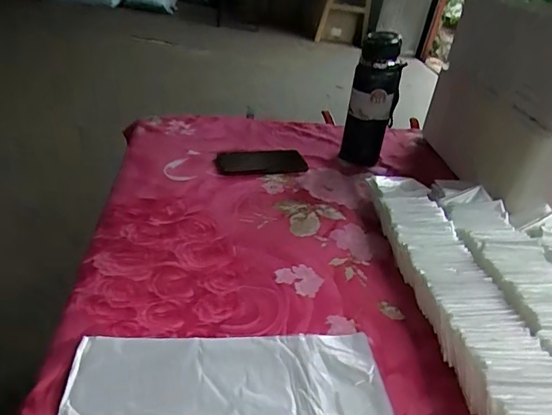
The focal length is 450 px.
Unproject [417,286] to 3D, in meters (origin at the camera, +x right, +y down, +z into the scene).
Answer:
(0.178, 0.099, 0.564)

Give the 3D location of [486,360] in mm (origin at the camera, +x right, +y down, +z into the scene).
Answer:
(210, 152, 448)

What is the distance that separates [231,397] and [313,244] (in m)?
0.27

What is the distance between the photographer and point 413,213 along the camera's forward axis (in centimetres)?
66.4

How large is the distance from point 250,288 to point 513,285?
31.4 centimetres

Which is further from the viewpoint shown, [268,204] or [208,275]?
[268,204]

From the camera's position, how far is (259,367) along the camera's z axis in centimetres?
46.3

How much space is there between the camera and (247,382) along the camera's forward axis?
448 millimetres

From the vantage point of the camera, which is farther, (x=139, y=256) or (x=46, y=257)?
(x=46, y=257)

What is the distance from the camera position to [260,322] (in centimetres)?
52.0

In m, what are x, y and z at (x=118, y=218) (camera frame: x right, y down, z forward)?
(-0.228, 0.016, 0.650)

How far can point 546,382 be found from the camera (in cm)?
43.5

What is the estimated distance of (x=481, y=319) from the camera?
49.9cm

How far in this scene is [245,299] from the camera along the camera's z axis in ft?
1.79

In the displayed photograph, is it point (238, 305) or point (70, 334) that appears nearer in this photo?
point (70, 334)

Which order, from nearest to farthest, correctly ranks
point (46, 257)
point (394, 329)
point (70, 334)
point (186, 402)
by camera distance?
point (186, 402)
point (70, 334)
point (394, 329)
point (46, 257)

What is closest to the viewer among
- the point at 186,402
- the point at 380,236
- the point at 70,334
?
the point at 186,402

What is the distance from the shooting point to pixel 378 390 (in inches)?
18.05

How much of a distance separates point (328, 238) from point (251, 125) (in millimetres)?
336

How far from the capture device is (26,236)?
1.54 m

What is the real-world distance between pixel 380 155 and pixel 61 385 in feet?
2.17

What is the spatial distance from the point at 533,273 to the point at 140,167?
0.61 metres

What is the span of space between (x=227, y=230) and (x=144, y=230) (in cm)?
11.6
